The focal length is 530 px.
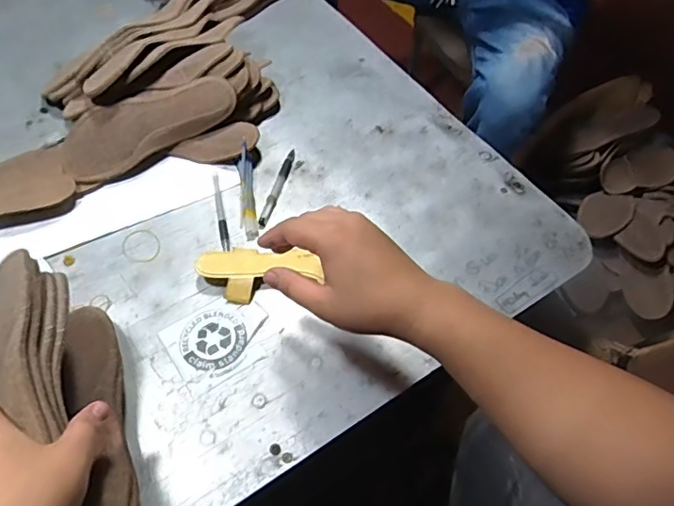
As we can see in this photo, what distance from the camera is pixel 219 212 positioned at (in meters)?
0.680

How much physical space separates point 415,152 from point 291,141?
0.579 feet

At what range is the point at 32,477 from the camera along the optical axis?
35.4cm

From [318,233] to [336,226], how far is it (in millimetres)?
16

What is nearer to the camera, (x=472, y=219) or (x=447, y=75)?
(x=472, y=219)

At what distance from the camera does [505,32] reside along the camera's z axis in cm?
91.0

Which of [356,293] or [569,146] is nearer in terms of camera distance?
[356,293]

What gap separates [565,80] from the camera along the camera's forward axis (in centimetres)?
118.3

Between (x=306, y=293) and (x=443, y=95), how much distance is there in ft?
3.179

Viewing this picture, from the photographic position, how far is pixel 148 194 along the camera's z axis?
33.45 inches

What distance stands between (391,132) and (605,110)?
1.909 ft

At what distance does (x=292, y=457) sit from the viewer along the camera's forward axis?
510 millimetres

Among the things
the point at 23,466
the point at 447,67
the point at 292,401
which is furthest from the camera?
the point at 447,67

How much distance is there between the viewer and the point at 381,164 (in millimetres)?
736

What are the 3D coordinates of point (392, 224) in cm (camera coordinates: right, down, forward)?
(7.0, -3.6, 67.6)

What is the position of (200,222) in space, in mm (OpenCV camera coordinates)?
(-171, -37, 671)

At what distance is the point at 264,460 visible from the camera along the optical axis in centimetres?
50.9

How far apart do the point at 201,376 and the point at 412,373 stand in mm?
222

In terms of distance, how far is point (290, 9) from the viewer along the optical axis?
3.072 feet

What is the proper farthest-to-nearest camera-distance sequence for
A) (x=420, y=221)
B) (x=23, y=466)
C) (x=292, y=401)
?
(x=420, y=221), (x=292, y=401), (x=23, y=466)

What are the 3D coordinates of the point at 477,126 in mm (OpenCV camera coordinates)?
(227, -203, 853)

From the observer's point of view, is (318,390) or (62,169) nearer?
(318,390)

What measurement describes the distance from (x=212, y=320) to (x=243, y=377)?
0.255ft
